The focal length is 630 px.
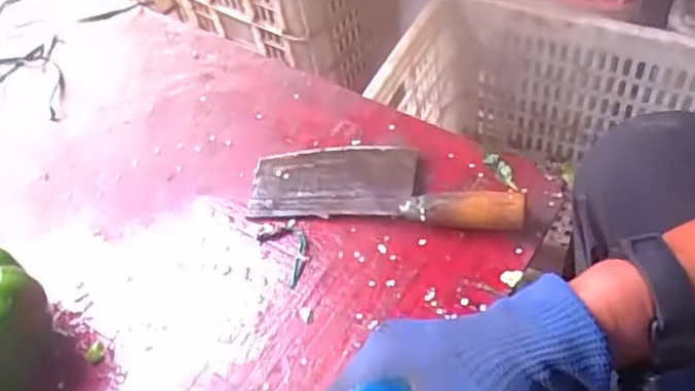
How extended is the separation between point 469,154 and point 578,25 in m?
0.314

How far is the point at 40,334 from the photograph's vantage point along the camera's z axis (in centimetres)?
48.8

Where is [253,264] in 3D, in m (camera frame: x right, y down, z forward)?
(-0.079, 0.058, 0.533)

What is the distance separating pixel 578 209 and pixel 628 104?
0.449 m

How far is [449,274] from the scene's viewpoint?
504mm

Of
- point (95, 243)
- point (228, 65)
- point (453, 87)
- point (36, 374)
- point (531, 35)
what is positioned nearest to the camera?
point (36, 374)

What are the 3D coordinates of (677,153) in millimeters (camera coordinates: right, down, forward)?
(216, -28, 398)

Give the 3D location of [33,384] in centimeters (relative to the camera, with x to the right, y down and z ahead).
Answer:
(-23.2, 14.0, 48.2)

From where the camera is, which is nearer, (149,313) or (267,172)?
(149,313)

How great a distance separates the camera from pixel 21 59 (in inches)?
28.58

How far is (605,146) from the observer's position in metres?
0.419

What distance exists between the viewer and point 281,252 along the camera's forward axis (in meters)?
0.532

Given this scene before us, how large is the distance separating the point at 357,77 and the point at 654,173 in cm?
71.1

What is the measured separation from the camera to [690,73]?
73.3 centimetres

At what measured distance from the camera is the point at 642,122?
408 mm

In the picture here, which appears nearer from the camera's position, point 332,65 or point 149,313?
point 149,313

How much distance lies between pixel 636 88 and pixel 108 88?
64.2 cm

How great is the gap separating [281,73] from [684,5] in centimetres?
51.3

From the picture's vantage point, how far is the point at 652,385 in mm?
308

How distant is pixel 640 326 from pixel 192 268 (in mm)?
361

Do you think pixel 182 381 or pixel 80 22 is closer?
pixel 182 381

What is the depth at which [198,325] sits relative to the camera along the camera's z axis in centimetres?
50.9

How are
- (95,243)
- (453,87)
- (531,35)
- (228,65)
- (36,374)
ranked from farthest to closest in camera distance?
(453,87) → (531,35) → (228,65) → (95,243) → (36,374)
